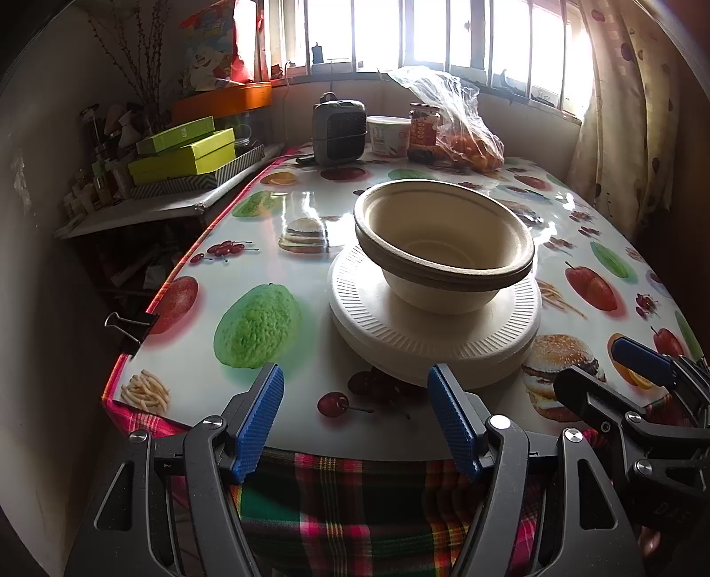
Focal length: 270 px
Depth check: which is nearer the camera, the surface at <456, 86> or the surface at <172, 377>? Use a full sentence. Answer: Measured from the camera, the closer of the surface at <456, 86> and the surface at <172, 377> is the surface at <172, 377>.
What distance is the surface at <321, 281> from the camera at? In centimeters, please. Roughly is fine. Use a full sentence. Answer: The depth of the surface at <321, 281> is 25 centimetres.
What depth does the camera see the surface at <446, 470> at? In centimeters, please. Roughly is fine. Use a full sentence. Answer: The surface at <446, 470> sits 13 centimetres from the camera.
From where this photo was taken, how far away is the surface at <543, 418>? In centimeters, please. Roughly is fine. Use a full sentence. Answer: The surface at <543, 418> is at a depth of 14 centimetres.
What's the depth to the surface at <282, 464>? In centimeters, please. Roughly is fine. Use a full sentence. Answer: From the lens, the surface at <282, 464> is about 14 centimetres away.
Along the viewing direction, how far away is the surface at <418, 105>? In centimeters, please. Roughly is fine. Use a full sentence. Answer: The surface at <418, 105> appears at a camera distance of 45 centimetres.
